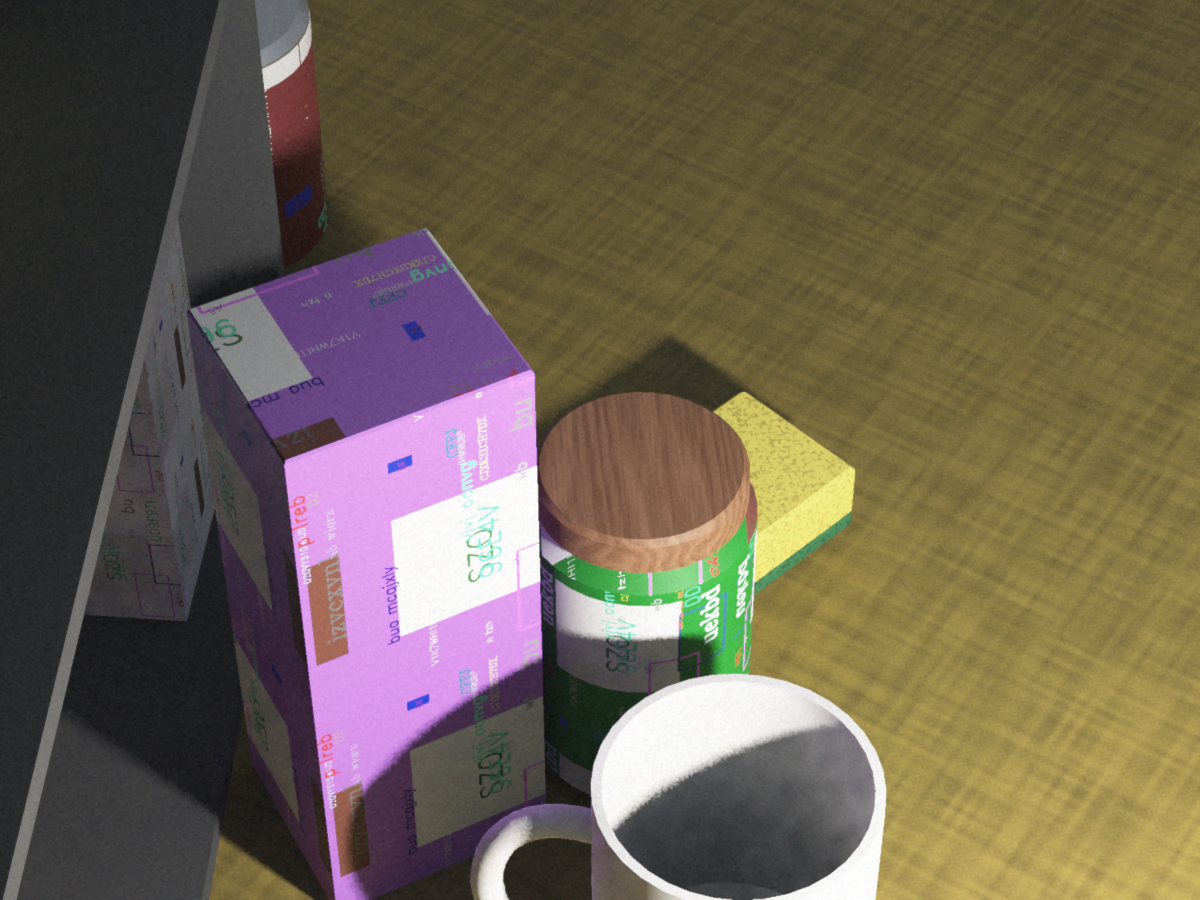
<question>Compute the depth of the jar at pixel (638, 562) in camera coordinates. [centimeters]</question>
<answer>87.0</answer>
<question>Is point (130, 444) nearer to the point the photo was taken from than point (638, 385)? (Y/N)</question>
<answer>Y</answer>
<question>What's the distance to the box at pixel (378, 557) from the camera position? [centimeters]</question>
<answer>82.2</answer>
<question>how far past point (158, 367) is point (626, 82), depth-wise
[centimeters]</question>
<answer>29.8</answer>
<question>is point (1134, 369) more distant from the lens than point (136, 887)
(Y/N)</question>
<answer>Y</answer>
